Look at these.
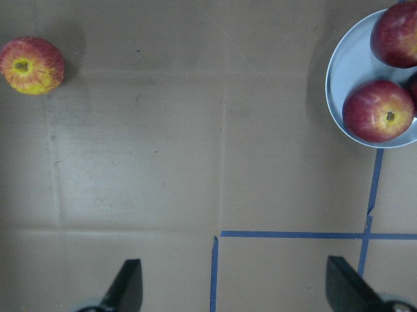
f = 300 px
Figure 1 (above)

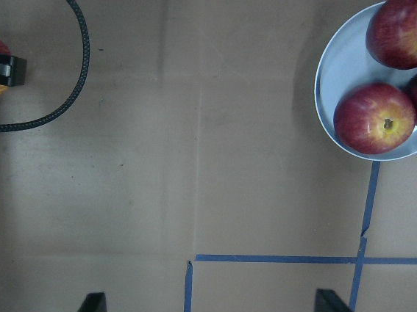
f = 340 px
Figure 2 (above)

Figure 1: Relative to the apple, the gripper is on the right.
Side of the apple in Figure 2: right.
